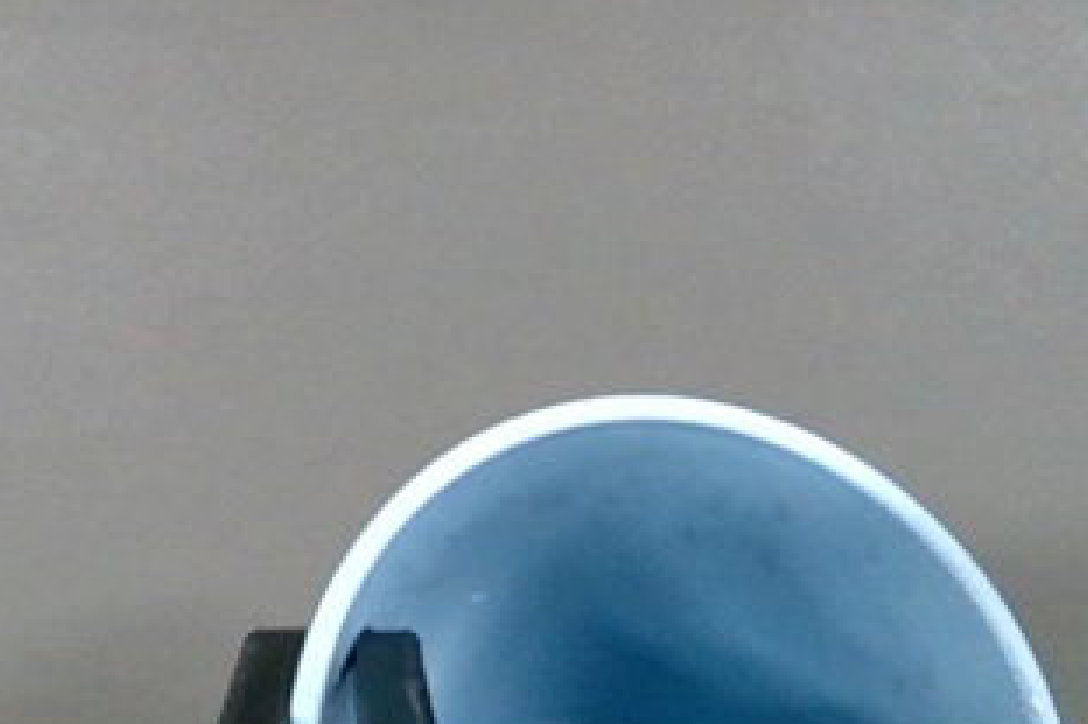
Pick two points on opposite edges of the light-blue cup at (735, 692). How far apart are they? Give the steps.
Physical size ≈ 8.0 cm
Endpoints: (296, 704), (1044, 685)
Size in the image = √((1044 − 296)² + (704 − 685)²) = 748 px
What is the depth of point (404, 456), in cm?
36.4
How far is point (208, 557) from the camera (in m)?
0.36
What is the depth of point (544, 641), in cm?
19.3
